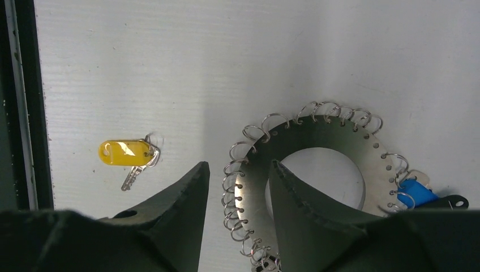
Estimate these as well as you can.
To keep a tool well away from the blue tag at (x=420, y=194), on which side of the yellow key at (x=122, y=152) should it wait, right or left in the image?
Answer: left
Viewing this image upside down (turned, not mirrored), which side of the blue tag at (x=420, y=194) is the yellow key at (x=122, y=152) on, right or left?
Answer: right
